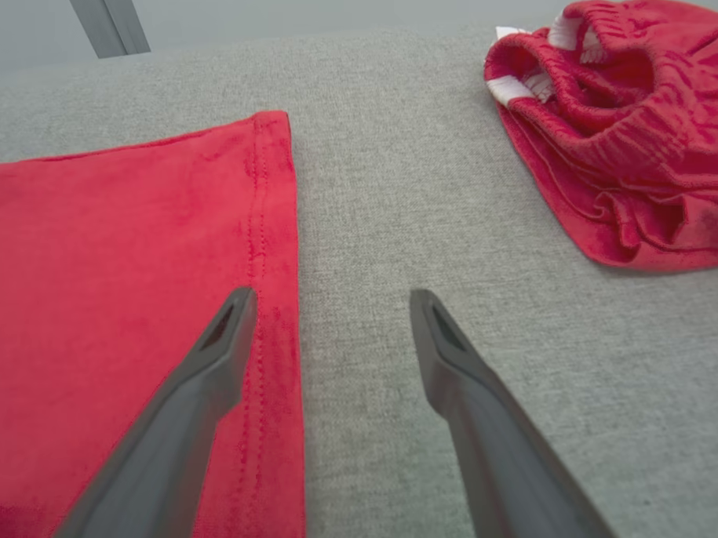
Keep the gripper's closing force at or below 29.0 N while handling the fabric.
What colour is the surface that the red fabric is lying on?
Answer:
The surface is grey.
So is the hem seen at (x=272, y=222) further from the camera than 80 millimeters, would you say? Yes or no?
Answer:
yes
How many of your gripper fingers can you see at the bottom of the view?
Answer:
Two fingers
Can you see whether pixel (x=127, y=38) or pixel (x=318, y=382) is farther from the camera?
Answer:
pixel (x=127, y=38)
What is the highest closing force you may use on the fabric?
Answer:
29.0 N
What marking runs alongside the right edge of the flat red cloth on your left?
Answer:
A line of stitching
